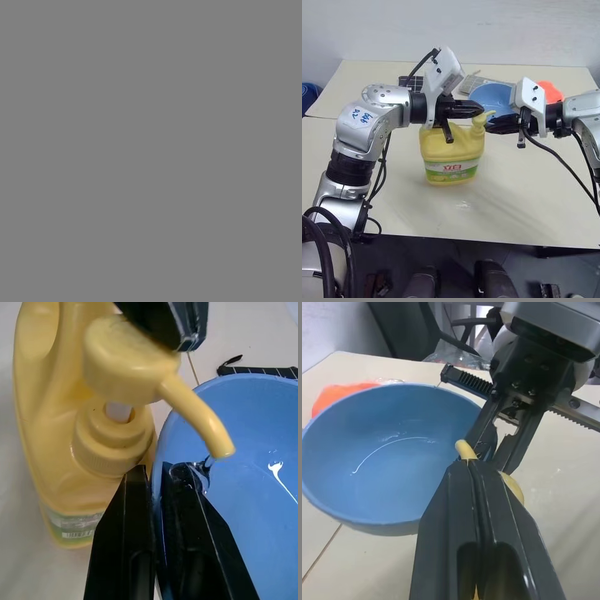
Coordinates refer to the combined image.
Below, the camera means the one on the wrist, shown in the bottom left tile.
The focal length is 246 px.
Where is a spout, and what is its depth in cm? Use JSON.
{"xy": [201, 420], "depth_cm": 6.3}
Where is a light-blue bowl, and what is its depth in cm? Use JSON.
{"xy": [269, 488], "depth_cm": 14.7}
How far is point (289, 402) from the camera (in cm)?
12.7
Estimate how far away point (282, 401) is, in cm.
12.6
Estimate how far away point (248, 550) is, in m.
0.126
